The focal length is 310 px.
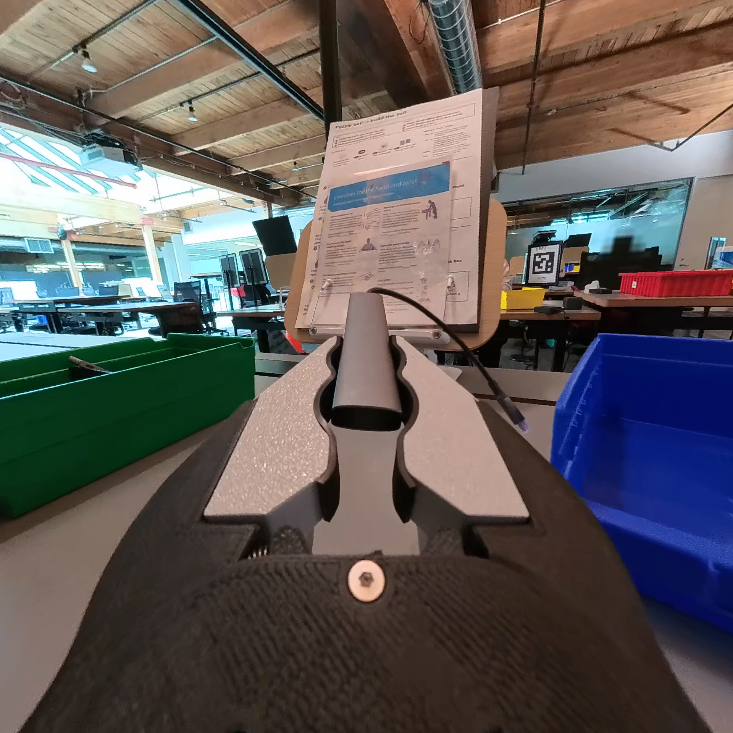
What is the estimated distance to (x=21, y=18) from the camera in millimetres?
2627

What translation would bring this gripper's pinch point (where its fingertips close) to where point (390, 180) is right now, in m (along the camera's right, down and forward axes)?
(0.040, -0.296, 0.361)

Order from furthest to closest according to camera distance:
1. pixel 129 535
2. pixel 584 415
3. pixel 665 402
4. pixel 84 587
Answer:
1. pixel 665 402
2. pixel 584 415
3. pixel 84 587
4. pixel 129 535

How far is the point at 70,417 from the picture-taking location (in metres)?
0.27

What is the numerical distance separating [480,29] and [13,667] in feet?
16.60

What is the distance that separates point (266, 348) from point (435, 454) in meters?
2.82

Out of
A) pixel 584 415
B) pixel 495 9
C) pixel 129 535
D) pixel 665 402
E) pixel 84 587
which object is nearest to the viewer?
pixel 129 535

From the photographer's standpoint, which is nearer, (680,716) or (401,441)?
(680,716)

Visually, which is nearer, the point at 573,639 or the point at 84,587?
the point at 573,639

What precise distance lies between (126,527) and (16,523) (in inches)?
3.73

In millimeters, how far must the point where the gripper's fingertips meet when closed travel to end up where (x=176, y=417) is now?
314

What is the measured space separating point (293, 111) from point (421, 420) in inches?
227.21

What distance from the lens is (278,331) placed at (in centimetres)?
301.7

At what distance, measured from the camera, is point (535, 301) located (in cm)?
165.3

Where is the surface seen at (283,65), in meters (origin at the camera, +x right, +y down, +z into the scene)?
(-1.005, -3.640, 3.724)

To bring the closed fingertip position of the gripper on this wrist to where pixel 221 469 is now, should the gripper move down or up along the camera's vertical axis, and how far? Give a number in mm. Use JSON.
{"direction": "down", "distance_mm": 38}

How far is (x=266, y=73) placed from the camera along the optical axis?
3178 millimetres

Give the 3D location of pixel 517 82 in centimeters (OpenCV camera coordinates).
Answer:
(205.2, -384.8, 416.9)

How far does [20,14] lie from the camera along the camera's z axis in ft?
8.56

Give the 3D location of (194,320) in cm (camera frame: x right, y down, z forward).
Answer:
(-206.3, -55.2, 368.8)

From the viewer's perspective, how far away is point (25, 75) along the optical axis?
3.65 meters

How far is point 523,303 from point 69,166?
6.69m

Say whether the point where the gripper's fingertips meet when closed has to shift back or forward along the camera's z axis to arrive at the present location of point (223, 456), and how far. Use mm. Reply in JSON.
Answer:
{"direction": "back", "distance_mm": 77}

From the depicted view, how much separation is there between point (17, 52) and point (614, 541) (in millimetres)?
6114

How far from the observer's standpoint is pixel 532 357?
3.14 metres

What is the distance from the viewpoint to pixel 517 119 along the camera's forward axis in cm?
497.6

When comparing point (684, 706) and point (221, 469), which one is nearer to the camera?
point (684, 706)
